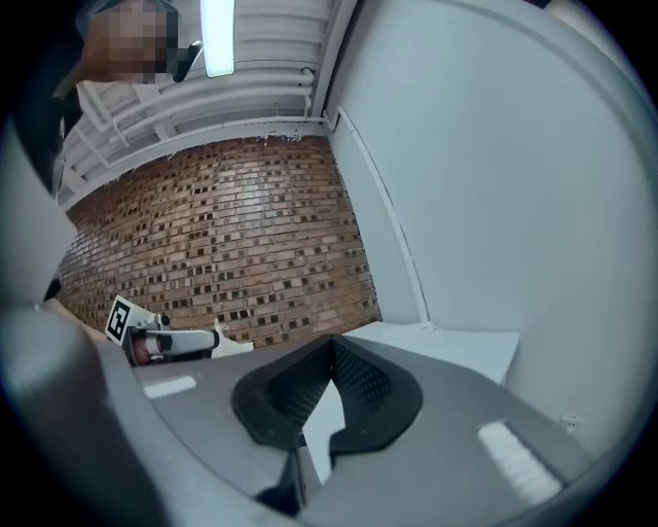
the spot at (277, 214) range from camera (cm):
98.9
estimated depth of the spot at (349, 180) (cm):
111.7
measured depth of the spot at (351, 197) (cm):
113.8
lens-to-spot at (386, 168) distance (cm):
72.0
the spot at (224, 136) depth value (cm):
100.1
proximity winner the spot at (225, 150) vs the spot at (248, 286):
spot at (248, 286)
